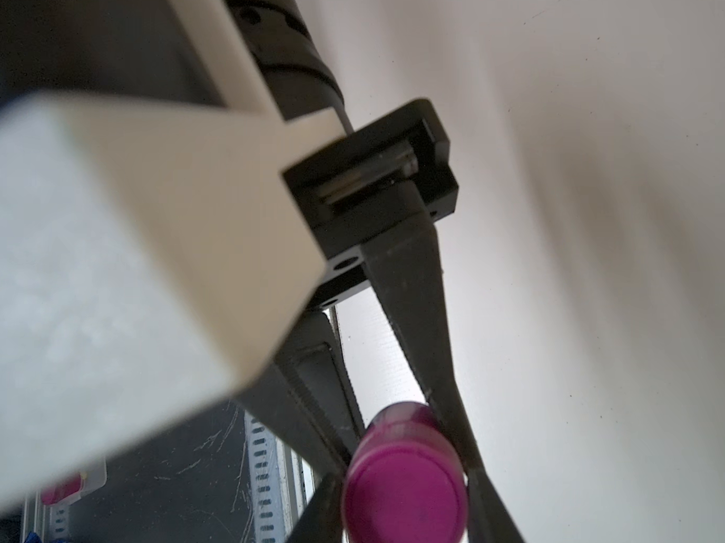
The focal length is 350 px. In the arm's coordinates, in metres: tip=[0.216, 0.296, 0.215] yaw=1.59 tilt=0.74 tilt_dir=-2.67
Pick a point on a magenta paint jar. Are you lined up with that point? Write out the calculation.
Magenta paint jar: at (403, 495)
Spot straight below the gripper: (399, 497)
Gap right in the picture ~ 0.005 m
Gap up in the picture ~ 0.004 m
Picture right, in the arm's axes = (cos(yaw), sin(yaw)) = (cos(1.59), sin(1.59)) = (-0.019, 1.000)
Picture up, in the arm's axes = (-sin(yaw), cos(yaw)) = (-1.000, -0.019)
Move = gap right * picture right + gap up * picture up = 0.005 * (-0.019, 1.000) + 0.004 * (-1.000, -0.019) = (-0.004, 0.005) m
Target = tip + move = (0.216, 0.296) + (-0.004, 0.005) = (0.212, 0.301) m
Distance to move = sqrt((-0.004)**2 + 0.005**2) = 0.006 m
Lined up (within 0.02 m)? 0.006 < 0.02, so yes
